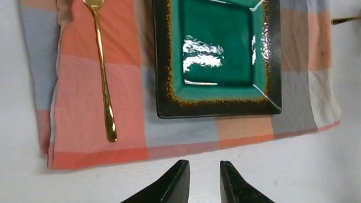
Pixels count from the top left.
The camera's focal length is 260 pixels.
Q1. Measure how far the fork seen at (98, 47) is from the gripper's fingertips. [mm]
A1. 221 mm

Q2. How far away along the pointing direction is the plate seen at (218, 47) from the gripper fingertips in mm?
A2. 250 mm

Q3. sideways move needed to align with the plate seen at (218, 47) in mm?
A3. right 14 mm

